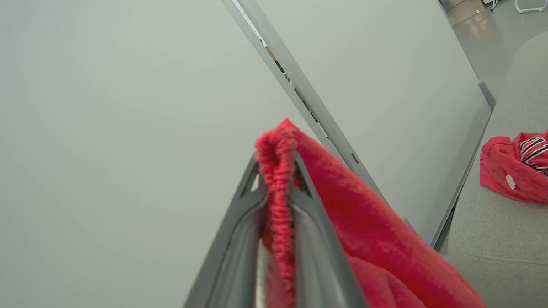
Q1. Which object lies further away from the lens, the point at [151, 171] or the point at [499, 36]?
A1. the point at [499, 36]

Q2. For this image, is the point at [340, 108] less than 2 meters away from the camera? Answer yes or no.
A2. yes

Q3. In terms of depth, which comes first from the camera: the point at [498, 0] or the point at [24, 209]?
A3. the point at [24, 209]

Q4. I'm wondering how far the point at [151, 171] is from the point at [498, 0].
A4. about 3.73 meters

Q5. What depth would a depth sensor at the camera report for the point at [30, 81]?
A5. about 0.38 meters

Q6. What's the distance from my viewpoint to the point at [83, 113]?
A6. about 0.42 meters

